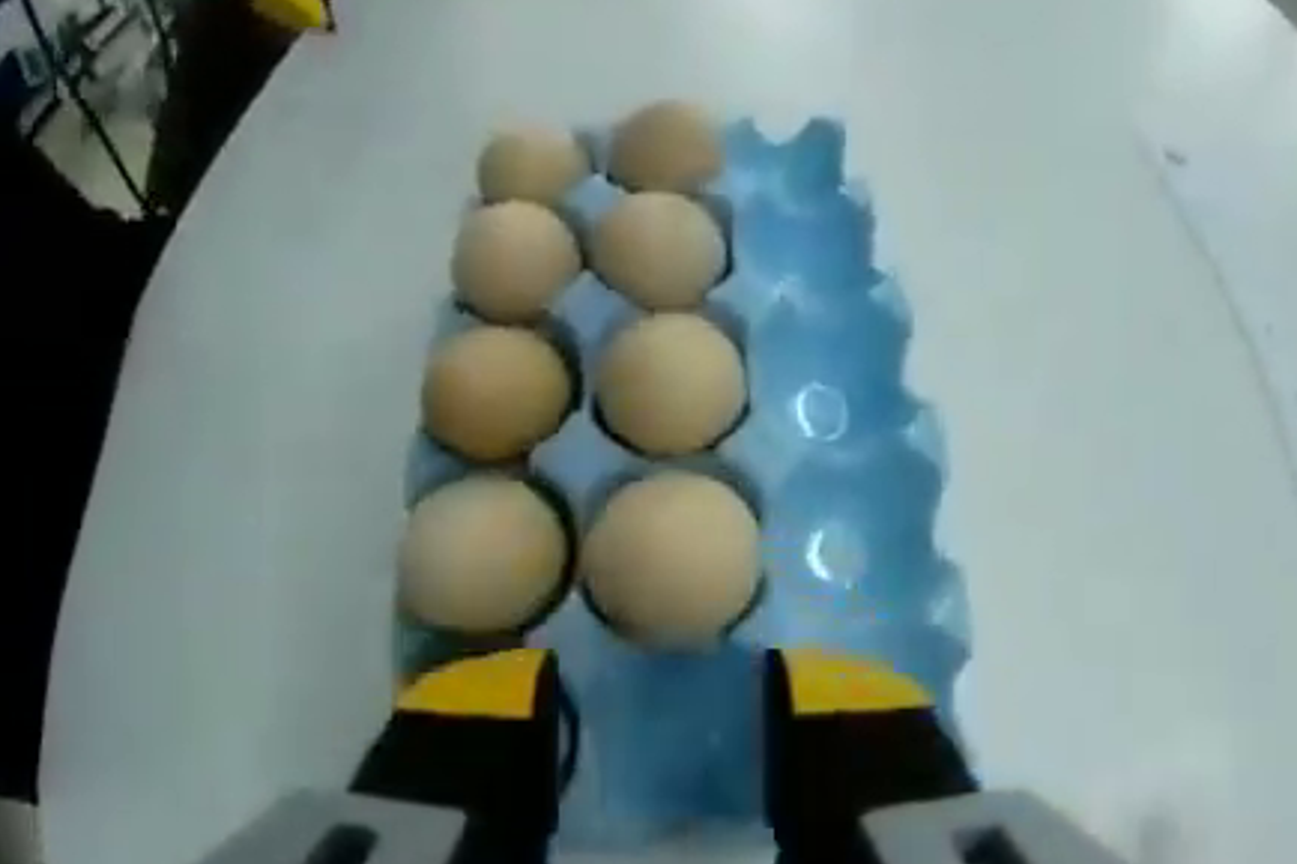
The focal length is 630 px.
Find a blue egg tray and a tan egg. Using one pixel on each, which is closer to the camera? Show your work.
Blue egg tray: at (838, 455), depth: about 16.6 cm
Tan egg: at (670, 554), depth: about 12.9 cm
Depths: 12.9 < 16.6
Closer to the camera: tan egg
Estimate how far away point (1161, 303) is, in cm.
21.5
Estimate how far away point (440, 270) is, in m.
0.25
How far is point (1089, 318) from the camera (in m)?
0.21
